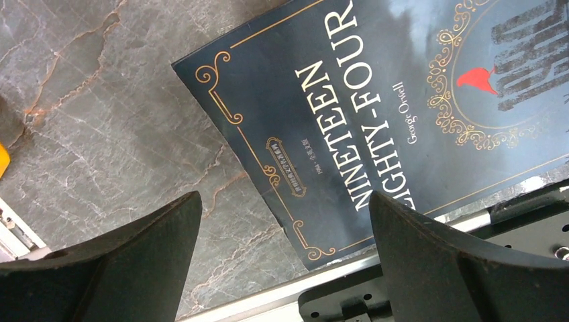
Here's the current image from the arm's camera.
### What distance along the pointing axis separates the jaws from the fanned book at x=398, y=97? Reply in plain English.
Measured along the approach axis, the fingertips are short of the fanned book at x=398, y=97 by 3.2 centimeters.

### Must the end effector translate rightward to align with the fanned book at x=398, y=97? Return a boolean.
true

